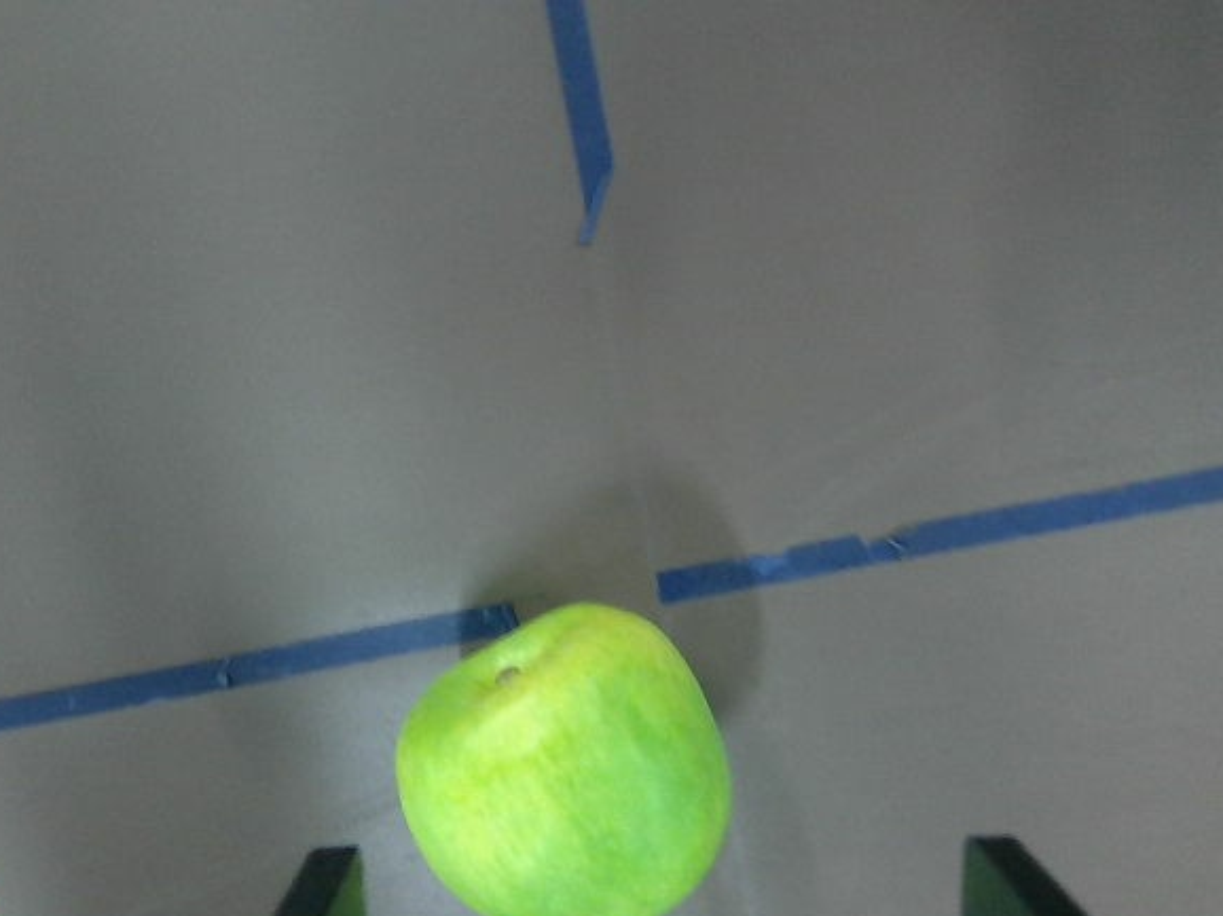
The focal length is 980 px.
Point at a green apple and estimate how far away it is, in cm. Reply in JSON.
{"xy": [563, 773], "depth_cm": 23.4}
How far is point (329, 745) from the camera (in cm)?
29.8
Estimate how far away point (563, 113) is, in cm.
26.2
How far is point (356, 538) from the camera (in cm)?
28.5
